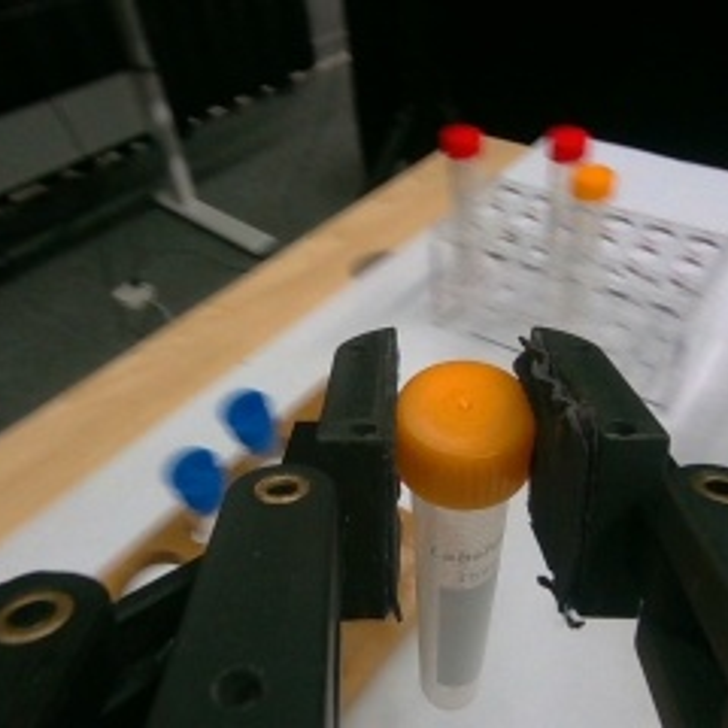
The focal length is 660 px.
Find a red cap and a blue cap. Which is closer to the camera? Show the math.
Red cap: at (459, 134), depth ≈ 34.9 cm
Blue cap: at (198, 477), depth ≈ 19.8 cm
Depths: 19.8 < 34.9
Closer: blue cap
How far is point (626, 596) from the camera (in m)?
0.080
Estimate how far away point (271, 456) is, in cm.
23.1
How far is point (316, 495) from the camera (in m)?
0.070
